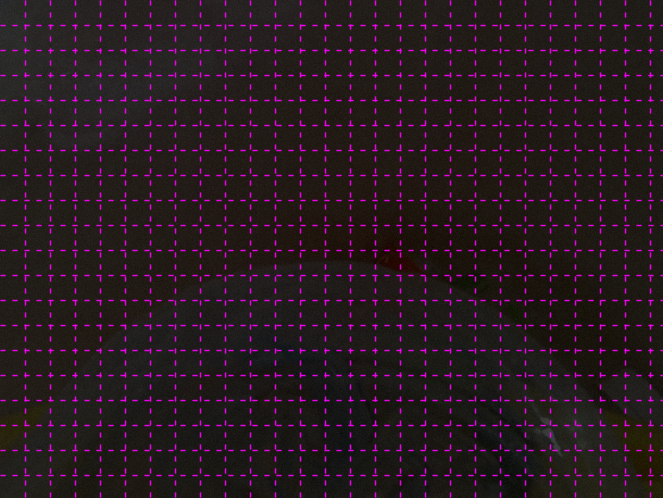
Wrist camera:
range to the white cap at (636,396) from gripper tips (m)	0.199
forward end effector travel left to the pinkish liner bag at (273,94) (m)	0.106
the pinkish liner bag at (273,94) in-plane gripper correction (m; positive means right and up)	(-0.009, 0.031)
